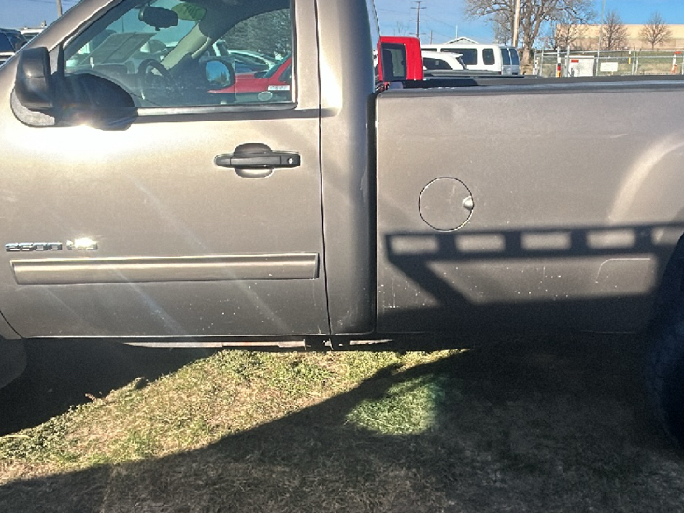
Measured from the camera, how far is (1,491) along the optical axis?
2907 millimetres

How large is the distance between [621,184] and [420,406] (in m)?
1.45

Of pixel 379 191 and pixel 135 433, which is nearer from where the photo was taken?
pixel 379 191

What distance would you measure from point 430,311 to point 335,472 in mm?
755

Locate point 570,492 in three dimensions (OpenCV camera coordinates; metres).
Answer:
(0.86, 0.89, 2.72)

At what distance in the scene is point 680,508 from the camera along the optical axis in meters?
2.60

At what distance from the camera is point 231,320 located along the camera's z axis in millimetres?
2847

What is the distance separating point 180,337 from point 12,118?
101cm

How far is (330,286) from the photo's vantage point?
2726 millimetres

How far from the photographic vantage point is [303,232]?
2661 millimetres

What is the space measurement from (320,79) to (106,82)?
75 cm

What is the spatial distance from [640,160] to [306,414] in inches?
72.9

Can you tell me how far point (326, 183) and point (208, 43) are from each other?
819 millimetres

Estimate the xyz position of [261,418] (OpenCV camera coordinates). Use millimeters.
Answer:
(-362, 736, 3408)

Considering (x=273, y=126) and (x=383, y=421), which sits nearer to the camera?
(x=273, y=126)

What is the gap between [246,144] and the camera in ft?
8.59

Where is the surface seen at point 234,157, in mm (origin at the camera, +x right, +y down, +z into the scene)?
(-374, -349, 2624)

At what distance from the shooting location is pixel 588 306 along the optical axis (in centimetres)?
270

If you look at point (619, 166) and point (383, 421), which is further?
point (383, 421)

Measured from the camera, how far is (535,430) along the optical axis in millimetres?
3173

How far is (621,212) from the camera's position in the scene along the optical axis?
100 inches
